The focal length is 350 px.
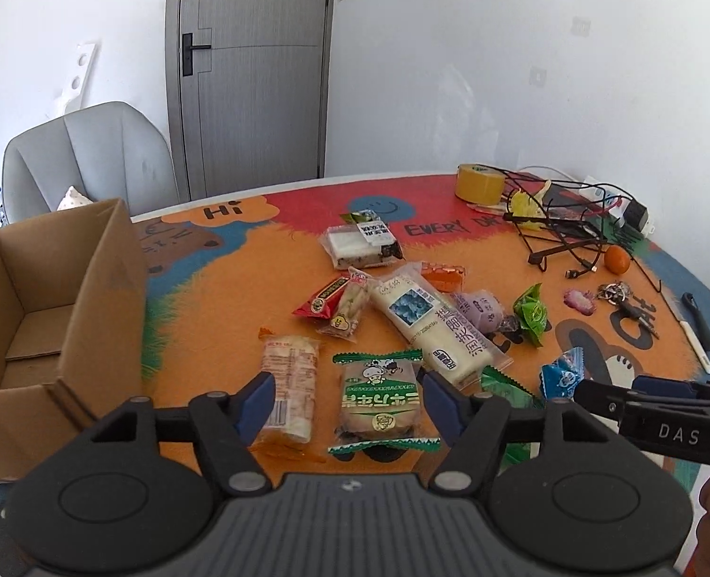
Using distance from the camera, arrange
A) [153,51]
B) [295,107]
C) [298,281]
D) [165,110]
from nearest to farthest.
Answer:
[298,281], [153,51], [165,110], [295,107]

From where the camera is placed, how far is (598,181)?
61.0cm

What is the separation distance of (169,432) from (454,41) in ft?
4.022

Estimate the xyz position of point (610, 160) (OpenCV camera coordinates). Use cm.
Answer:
(58.3, -29.5, 60.7)

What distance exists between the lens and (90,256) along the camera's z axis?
247 millimetres

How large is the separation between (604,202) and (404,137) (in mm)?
887

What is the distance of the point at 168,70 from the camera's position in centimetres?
129.1

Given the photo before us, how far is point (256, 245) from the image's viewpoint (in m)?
0.379

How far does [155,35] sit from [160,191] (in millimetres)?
1132

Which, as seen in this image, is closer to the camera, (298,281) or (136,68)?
(298,281)

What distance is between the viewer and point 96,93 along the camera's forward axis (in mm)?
1155

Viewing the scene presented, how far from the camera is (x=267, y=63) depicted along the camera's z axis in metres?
1.524

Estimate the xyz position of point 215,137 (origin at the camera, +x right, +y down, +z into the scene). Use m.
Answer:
(-0.730, -0.802, 1.628)

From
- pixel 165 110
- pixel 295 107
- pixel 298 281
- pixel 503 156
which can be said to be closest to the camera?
pixel 298 281

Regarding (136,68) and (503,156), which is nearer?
(503,156)

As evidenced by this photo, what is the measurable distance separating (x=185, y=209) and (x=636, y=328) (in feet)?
1.998

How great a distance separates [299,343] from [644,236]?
73.5cm

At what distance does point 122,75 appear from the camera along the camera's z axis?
1.180 m

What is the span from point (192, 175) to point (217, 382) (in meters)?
1.778

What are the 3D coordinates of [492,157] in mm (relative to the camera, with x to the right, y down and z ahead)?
(407, -387, 931)

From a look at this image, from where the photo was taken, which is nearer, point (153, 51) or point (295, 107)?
point (153, 51)

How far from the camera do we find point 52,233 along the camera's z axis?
219 millimetres

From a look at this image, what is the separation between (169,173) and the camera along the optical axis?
77.0cm
